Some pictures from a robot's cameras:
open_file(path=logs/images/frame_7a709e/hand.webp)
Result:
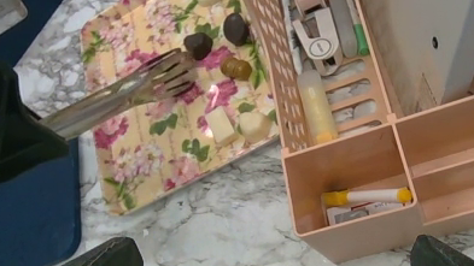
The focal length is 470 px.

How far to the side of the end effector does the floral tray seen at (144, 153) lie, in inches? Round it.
left by 6 inches
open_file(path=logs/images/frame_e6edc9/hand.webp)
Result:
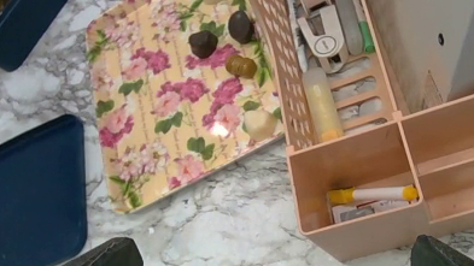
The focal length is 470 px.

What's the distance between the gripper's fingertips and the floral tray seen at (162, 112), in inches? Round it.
16 inches
